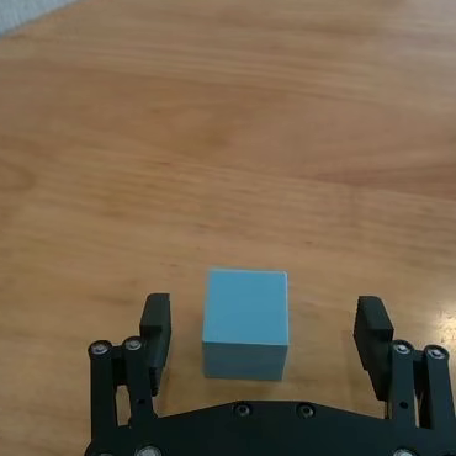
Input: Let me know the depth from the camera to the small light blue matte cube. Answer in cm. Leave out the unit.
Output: 16.9
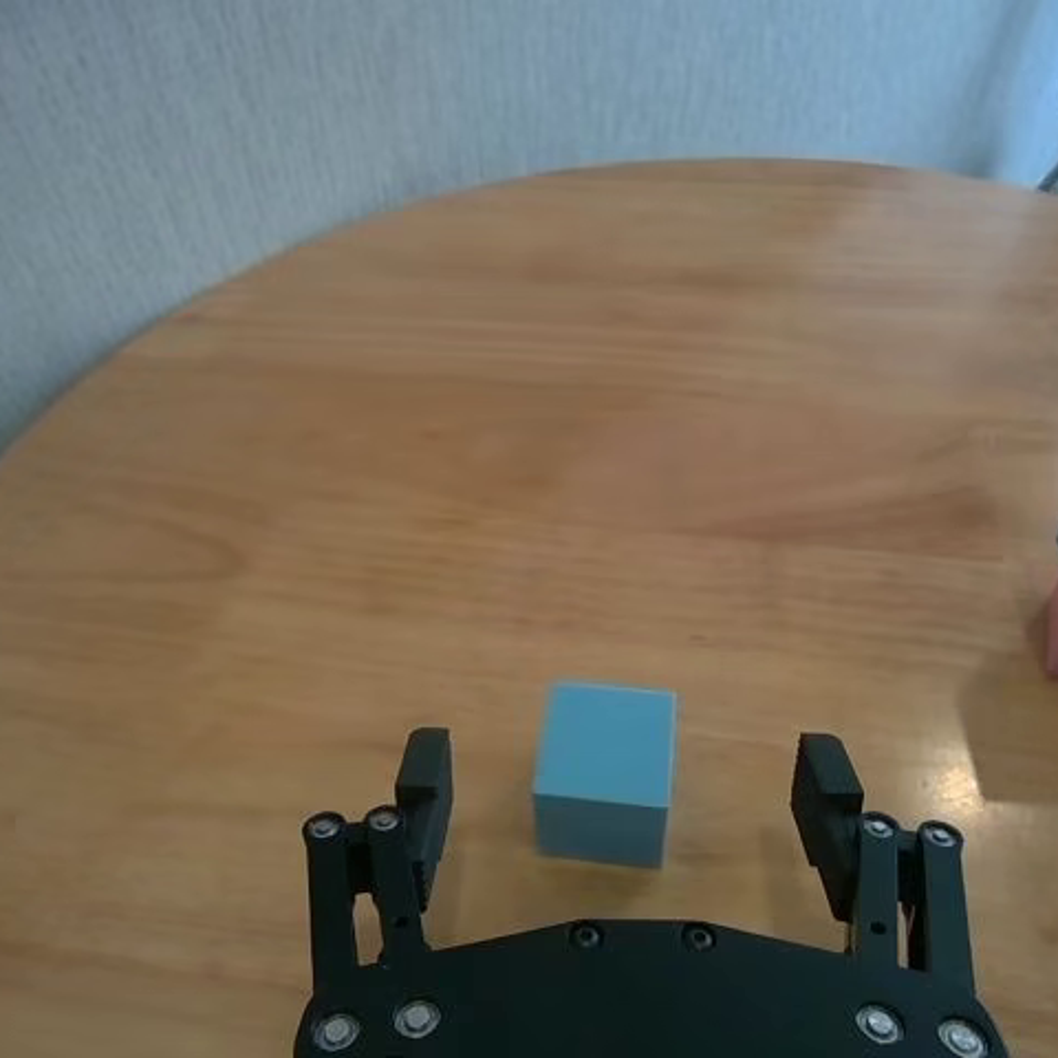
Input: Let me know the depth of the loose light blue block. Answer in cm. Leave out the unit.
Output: 18.9
